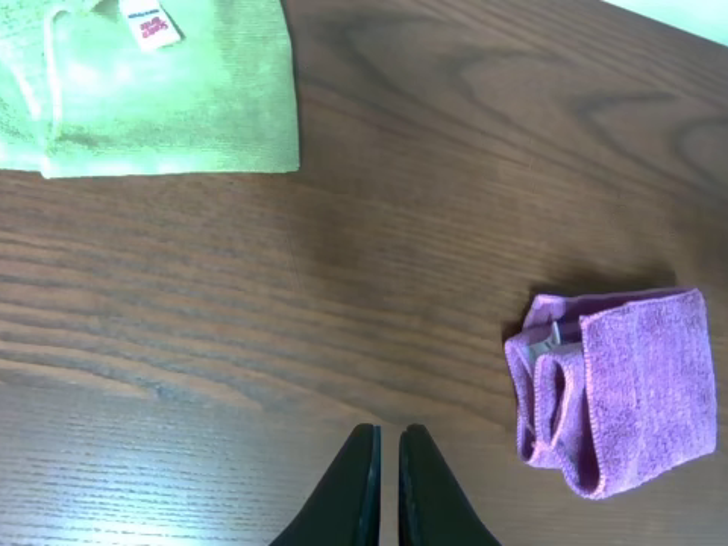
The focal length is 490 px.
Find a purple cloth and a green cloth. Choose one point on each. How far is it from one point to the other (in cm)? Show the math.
Purple cloth: at (615, 389), depth ~ 29.6 cm
Green cloth: at (102, 108), depth ~ 27.1 cm
Difference across the image ~ 33.7 cm
Depth difference = 29.6 - 27.1 = 2.5 cm
Straight-line distance = sqrt(difference across the image**2 + depth difference**2) = sqrt(33.7**2 + 2.5**2) = 33.8 cm
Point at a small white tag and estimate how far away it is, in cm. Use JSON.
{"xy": [149, 21], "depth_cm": 26.6}
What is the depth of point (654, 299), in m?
0.336
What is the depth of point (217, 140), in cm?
28.5
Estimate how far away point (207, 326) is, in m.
0.292
